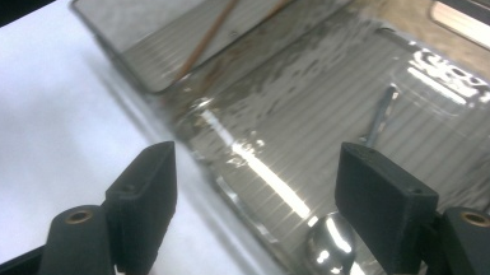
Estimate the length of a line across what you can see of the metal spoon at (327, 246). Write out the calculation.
Actual size ≈ 3.5 cm
Edge pixels: (306, 246), (355, 246)
Size in the image = 355 - 306 = 49 px
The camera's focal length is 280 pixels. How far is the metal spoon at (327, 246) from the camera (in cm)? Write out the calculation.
Depth = focal length * actual size / size in the image = 280 * 3.5 / 49 = 20.0 cm
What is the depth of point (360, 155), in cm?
8.8
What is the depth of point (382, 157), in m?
0.09
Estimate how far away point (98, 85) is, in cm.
30.3
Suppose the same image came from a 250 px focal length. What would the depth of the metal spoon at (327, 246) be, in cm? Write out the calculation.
Depth = focal length * actual size / size in the image = 250 * 3.5 / 49 = 17.9 cm
